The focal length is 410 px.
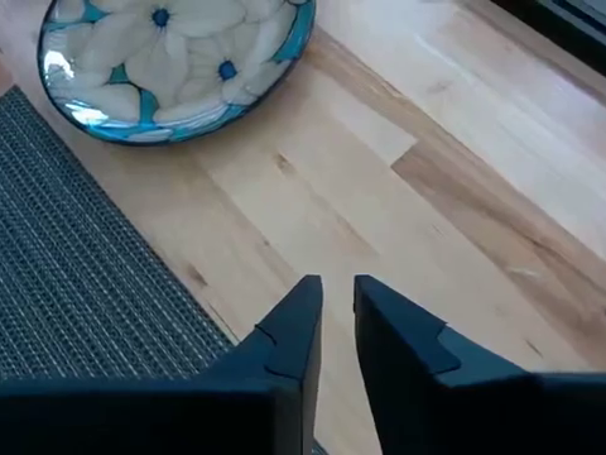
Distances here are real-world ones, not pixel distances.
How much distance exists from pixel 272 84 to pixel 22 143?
203 millimetres

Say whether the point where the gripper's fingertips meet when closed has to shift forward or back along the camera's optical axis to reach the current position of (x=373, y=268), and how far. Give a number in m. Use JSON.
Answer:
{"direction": "forward", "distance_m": 0.144}

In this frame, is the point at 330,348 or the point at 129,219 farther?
the point at 129,219

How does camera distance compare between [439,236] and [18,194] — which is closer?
[439,236]

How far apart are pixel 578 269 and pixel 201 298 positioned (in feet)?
0.748

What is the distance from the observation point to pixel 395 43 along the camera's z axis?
30.3 cm

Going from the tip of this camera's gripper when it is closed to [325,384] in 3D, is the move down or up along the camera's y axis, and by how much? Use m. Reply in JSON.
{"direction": "down", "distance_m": 0.072}

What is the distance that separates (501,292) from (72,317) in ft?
0.882

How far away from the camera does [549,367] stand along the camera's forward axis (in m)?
0.223

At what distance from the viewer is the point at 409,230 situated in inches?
10.14

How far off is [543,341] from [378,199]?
12.6cm

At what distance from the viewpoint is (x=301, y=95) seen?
0.299m

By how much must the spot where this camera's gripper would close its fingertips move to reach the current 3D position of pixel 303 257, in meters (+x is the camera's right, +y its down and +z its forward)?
(-0.012, 0.000, 0.152)

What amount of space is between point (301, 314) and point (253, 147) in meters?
0.225

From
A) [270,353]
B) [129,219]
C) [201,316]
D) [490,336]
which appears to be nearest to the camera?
[270,353]

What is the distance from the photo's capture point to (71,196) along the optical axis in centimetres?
29.7

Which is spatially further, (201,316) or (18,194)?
(18,194)

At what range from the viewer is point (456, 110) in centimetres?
27.9

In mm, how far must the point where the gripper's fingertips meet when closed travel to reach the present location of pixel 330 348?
142

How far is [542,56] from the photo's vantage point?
28.4 centimetres

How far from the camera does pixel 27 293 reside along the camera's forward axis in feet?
0.909

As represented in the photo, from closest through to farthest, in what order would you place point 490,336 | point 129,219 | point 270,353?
1. point 270,353
2. point 490,336
3. point 129,219

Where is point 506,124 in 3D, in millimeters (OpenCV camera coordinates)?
(136, -69, 271)

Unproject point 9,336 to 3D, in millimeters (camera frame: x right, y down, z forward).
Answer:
(-192, 71, 269)

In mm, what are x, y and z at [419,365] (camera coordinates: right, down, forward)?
(18, 21, 62)

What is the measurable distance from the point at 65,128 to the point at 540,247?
34.6 centimetres

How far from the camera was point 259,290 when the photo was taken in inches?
10.14
